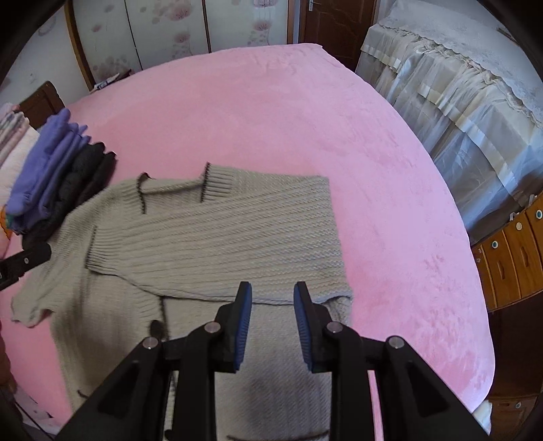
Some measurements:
Camera distance of the spot at (x=177, y=157), in inches? 14.6in
Camera distance of the spot at (x=140, y=295), in inches? 9.5in
Camera distance of the spot at (x=104, y=280), in inches? 9.6in
Camera distance of the spot at (x=382, y=169), in inches? 13.5in
Camera distance of the spot at (x=239, y=208), in inches? 11.7in
Camera distance of the spot at (x=291, y=183), in inches? 12.7in
